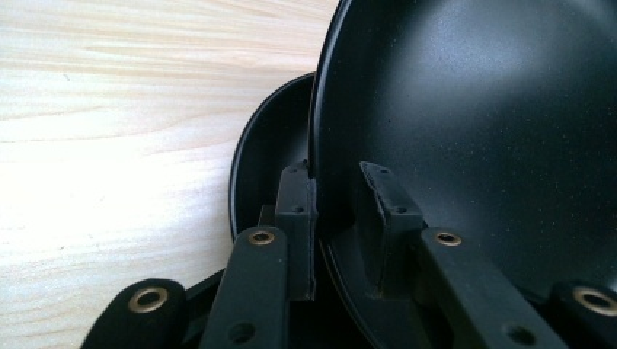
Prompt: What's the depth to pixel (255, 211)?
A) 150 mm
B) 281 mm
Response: A

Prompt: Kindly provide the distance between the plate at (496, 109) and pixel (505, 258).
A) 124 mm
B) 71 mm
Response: B

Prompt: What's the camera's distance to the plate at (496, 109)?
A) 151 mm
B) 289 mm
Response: A

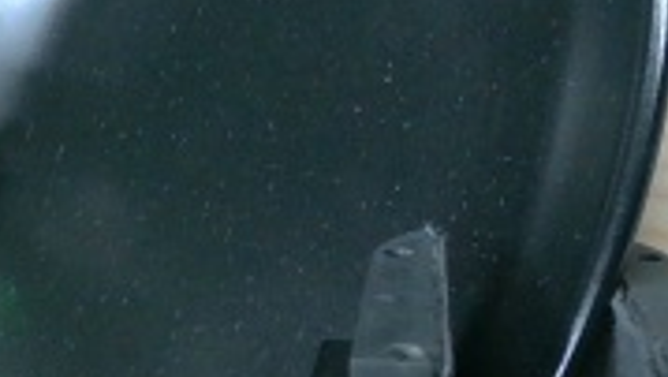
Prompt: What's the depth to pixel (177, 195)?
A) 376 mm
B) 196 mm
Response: B

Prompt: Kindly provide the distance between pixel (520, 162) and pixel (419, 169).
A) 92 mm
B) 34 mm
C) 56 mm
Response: B

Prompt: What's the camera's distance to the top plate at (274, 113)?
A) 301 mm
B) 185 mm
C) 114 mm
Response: B

